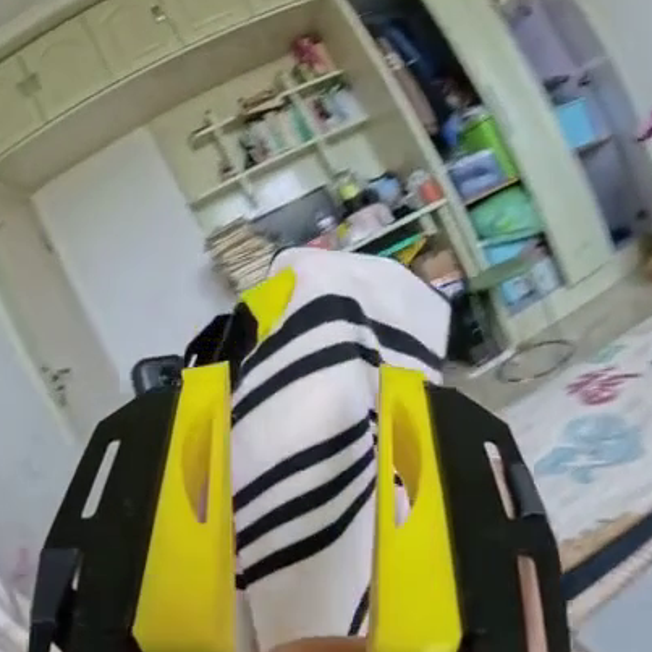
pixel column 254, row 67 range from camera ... 3.52 m
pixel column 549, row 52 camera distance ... 3.10 m
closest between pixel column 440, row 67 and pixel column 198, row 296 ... Pixel column 440, row 67
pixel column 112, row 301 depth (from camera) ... 3.53 m
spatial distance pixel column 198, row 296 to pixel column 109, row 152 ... 1.45 m
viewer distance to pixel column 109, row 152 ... 3.46 m
